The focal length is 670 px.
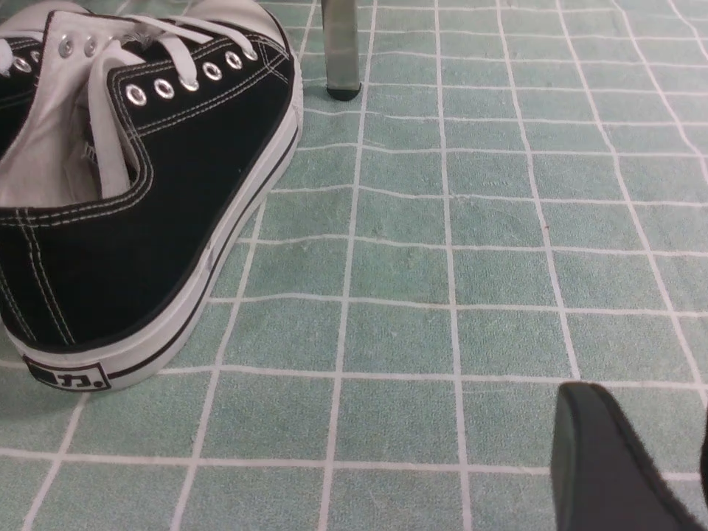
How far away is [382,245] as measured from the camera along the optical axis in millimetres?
342

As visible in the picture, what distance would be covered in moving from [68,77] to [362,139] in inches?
6.65

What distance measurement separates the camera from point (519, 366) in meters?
0.282

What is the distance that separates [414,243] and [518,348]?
0.082 metres

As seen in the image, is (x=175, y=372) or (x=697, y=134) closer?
(x=175, y=372)

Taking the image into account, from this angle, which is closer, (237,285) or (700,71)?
(237,285)

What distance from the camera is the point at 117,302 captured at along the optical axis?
0.268 meters

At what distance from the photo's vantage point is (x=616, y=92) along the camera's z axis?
17.21 inches

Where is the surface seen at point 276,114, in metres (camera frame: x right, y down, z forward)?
(-0.043, -0.085, 0.382)

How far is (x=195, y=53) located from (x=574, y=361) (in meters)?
0.235

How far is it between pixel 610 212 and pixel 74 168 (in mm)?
266

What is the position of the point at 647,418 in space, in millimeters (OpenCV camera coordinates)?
(116, 61, 260)

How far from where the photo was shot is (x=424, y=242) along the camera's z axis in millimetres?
342

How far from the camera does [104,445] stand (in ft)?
0.879

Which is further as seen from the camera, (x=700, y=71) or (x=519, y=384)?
(x=700, y=71)

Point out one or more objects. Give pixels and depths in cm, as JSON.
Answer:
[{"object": "shelf leg", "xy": [340, 51], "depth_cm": 42.8}]

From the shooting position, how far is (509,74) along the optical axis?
459mm

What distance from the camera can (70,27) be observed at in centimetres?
30.1
